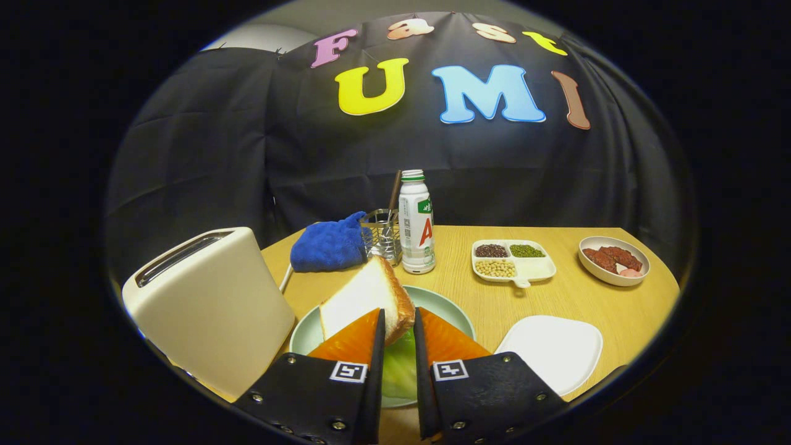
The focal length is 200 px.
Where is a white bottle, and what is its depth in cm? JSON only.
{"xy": [416, 222], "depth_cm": 34.8}
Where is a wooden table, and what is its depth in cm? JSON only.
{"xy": [555, 296], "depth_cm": 23.9}
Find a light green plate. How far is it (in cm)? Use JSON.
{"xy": [448, 308], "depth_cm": 23.9}
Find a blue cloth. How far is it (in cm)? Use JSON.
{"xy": [329, 245], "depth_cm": 41.8}
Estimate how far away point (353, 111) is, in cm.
65.4
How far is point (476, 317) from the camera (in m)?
0.245
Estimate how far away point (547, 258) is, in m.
0.328
